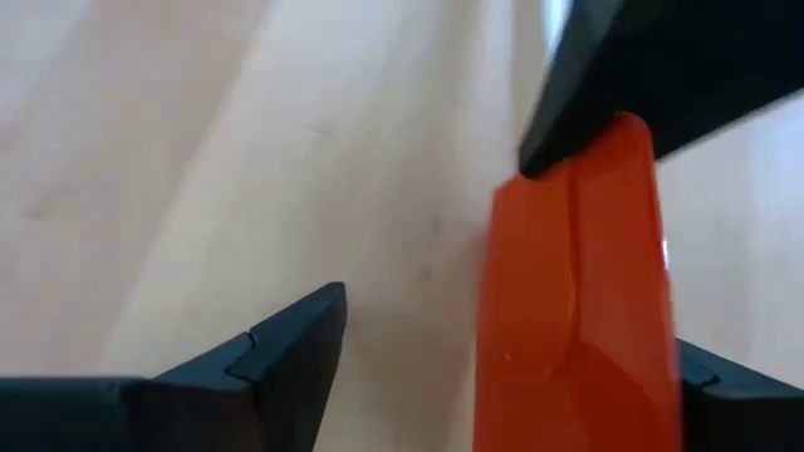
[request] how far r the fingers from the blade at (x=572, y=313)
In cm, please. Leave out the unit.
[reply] 4.2
